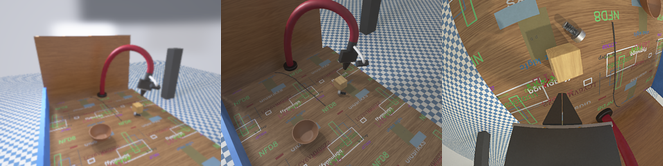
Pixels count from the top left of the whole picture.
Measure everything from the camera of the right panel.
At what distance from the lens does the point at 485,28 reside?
0.152 m

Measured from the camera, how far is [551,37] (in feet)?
0.647

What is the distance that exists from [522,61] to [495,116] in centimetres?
147.0

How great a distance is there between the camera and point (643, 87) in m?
0.421

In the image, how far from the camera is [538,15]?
0.166 meters

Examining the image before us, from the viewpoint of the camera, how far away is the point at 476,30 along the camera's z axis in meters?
0.148

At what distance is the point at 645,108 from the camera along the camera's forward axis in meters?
0.444

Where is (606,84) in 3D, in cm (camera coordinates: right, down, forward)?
(18.6, 0.3, 31.5)

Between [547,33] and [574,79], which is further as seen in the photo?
[574,79]

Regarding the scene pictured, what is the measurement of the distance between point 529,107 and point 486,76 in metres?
0.151

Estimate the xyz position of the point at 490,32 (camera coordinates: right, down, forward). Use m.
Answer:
(-0.126, -0.099, 0.160)

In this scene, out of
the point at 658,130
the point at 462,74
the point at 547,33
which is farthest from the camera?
the point at 462,74

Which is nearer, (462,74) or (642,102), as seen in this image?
(642,102)

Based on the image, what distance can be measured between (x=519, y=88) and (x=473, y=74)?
3.460 ft

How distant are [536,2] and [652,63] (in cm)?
57.3

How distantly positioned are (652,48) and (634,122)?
41.1 cm

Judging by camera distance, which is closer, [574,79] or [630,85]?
[574,79]

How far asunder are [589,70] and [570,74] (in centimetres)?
10.2

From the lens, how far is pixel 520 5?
0.480 feet

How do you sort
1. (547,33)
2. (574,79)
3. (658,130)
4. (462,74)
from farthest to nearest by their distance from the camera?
(462,74) > (658,130) > (574,79) > (547,33)

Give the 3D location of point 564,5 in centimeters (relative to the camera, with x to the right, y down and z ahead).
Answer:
(2.1, -15.4, 16.2)

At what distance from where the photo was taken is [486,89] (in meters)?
1.059

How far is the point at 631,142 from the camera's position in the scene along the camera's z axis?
347 mm
